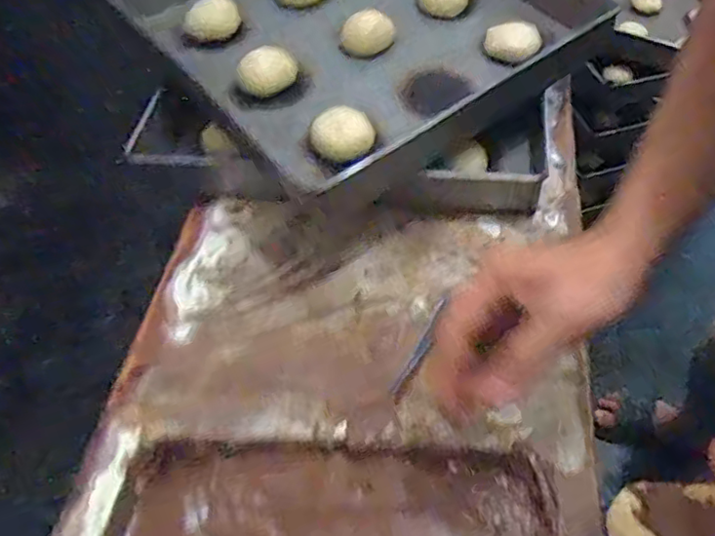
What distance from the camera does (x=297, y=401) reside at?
527 mm

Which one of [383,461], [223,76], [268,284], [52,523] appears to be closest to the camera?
[383,461]

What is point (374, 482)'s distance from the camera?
1.388 feet

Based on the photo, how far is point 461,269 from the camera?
57.6 cm

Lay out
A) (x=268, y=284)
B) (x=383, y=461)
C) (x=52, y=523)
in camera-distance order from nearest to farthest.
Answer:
(x=383, y=461)
(x=52, y=523)
(x=268, y=284)

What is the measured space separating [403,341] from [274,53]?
13.09 inches

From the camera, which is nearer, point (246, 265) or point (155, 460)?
point (155, 460)

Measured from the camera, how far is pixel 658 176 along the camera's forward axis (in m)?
0.354

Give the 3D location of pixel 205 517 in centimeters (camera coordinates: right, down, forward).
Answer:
(-9.4, 15.8, 42.7)

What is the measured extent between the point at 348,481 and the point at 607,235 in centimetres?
23.6

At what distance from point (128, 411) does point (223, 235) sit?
0.594 ft

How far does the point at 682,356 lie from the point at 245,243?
1.345 ft

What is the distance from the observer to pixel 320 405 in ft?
1.714

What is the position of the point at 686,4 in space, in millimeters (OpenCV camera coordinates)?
(663, -536, 1112)

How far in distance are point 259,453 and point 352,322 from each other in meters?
0.152

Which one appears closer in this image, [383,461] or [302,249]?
[383,461]

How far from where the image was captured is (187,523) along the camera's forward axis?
1.397 feet

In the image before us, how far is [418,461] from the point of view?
16.76 inches

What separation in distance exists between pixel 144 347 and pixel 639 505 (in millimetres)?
467

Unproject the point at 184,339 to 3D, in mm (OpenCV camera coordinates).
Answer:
(-146, 60, 571)

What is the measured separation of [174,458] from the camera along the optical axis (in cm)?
44.7

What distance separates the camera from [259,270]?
604 mm

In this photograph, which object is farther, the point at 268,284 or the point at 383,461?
the point at 268,284
